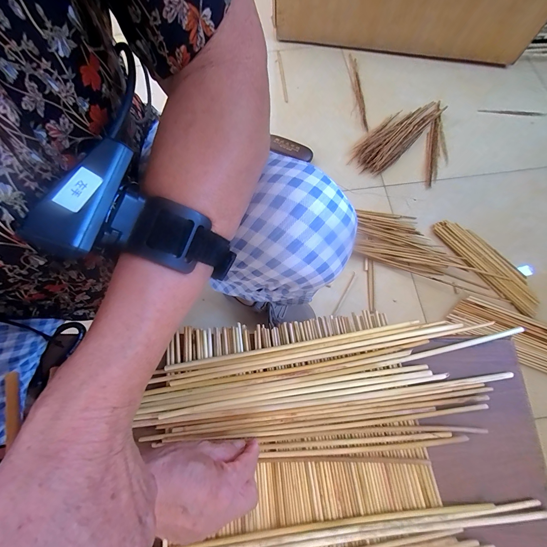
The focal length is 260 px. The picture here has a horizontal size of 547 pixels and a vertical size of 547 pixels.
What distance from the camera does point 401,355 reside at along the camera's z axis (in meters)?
0.350

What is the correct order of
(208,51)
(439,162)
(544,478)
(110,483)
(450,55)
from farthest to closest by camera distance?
1. (450,55)
2. (439,162)
3. (544,478)
4. (208,51)
5. (110,483)

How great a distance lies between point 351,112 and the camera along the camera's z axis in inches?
32.32

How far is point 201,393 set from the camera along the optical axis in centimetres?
34.0

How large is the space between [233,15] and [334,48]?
3.259 feet

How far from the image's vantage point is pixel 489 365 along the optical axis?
0.351 m

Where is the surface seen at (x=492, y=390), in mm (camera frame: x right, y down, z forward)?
(281, 150, 338)

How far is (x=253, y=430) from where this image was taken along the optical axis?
326 mm

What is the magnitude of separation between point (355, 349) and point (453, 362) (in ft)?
0.436

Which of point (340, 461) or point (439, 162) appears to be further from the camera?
point (439, 162)

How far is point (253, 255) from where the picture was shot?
204mm

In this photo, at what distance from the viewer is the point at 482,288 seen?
62.3 centimetres

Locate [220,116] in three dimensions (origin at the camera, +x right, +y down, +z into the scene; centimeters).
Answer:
(-3.2, -9.6, 16.0)

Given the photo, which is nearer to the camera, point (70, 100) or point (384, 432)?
point (70, 100)

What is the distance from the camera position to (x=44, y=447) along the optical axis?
0.117 m

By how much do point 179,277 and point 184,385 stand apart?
0.248 m

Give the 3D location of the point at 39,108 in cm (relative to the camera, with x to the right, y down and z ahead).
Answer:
(-13.5, -9.5, 15.2)

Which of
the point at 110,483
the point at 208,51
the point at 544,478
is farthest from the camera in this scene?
the point at 544,478

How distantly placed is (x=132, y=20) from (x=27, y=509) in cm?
24.3

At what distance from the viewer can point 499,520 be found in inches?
11.63

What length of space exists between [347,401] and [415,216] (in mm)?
560

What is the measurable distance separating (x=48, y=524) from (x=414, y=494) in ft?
1.186

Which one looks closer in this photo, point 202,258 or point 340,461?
point 202,258
